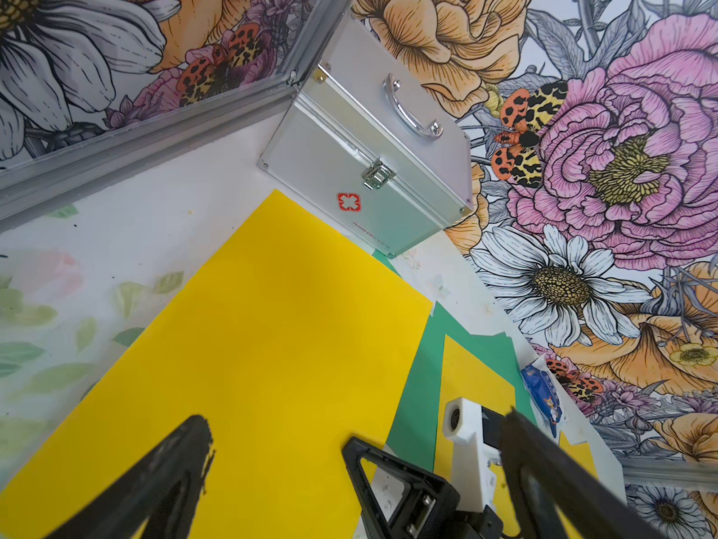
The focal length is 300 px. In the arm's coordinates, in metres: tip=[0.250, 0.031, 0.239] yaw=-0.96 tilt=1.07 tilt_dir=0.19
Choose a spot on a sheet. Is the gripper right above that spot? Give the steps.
Sheet: pixel (262, 351)
Going straight down, the gripper lands at: (226, 428)
Error right in the image: about 0.018 m
Error up in the image: about 0.051 m
Image right, in the arm's axes = (cos(yaw), sin(yaw)) = (cos(-0.96), sin(-0.96)) = (0.574, -0.819)
Image up, in the arm's axes = (-sin(yaw), cos(yaw)) = (0.819, 0.574)
Move = error right * image right + error up * image up = 0.018 * (0.574, -0.819) + 0.051 * (0.819, 0.574) = (0.052, 0.015) m
Target = tip + move = (0.250, 0.031) + (0.052, 0.015) = (0.302, 0.046) m
Distance to move = sqrt(0.052^2 + 0.015^2) = 0.054 m
Lined up (within 0.02 m)? 0.054 >= 0.02, so no
